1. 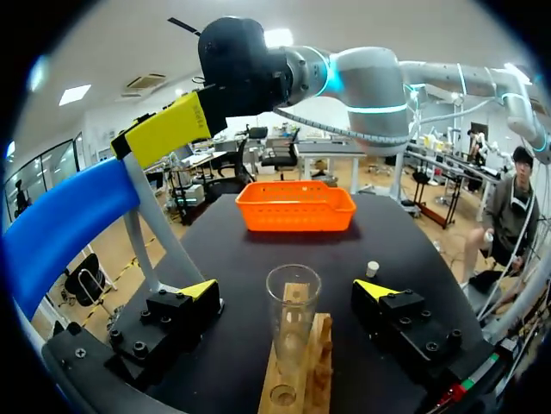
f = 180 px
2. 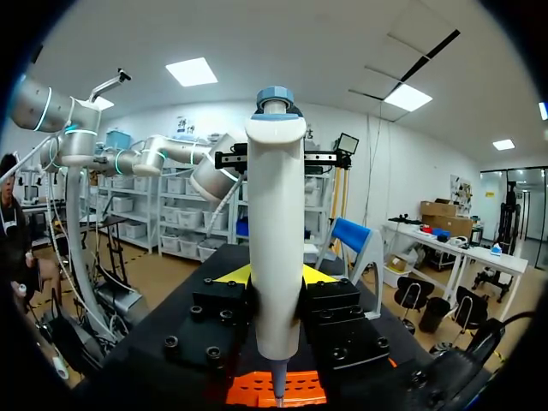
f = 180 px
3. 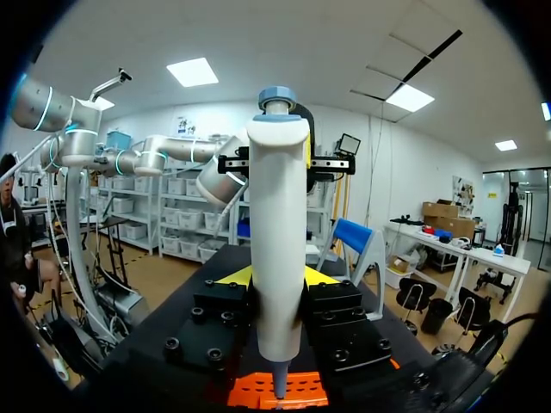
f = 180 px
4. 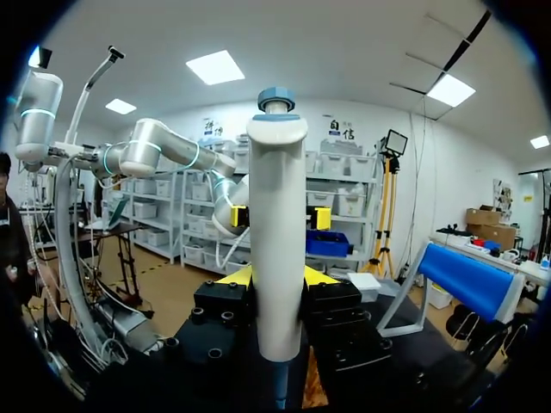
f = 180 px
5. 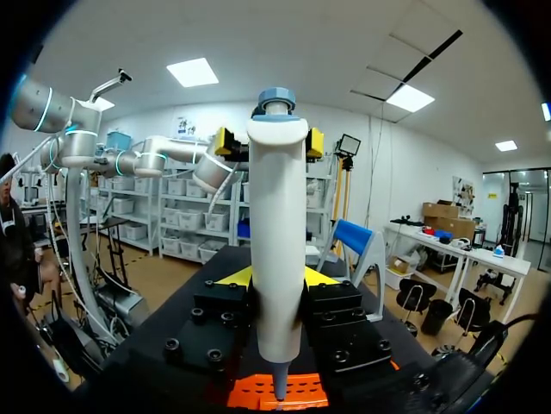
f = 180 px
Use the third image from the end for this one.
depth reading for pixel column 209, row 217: 2246mm.
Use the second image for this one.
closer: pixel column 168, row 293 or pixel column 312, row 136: Pixel column 168, row 293.
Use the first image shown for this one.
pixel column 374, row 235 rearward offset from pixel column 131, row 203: 269mm.
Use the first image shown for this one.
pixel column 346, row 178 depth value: 3237mm.
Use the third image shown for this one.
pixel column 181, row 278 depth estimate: 1807mm.
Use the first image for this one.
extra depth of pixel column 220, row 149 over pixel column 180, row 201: 2512mm.
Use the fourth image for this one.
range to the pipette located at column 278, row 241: 77mm.
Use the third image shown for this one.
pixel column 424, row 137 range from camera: 2672mm.
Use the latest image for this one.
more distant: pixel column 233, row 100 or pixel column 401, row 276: Pixel column 233, row 100.
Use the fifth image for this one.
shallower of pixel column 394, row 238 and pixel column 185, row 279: Pixel column 185, row 279.
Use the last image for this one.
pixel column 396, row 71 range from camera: 1367mm.
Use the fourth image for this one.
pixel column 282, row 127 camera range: 67mm.
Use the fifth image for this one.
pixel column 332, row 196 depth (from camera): 2146mm.
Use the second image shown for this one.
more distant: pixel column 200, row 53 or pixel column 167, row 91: Pixel column 167, row 91.
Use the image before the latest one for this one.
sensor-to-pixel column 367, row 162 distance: 1733mm.
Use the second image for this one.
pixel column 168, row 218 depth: 2270mm.
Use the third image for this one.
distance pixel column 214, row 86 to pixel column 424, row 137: 3992mm.
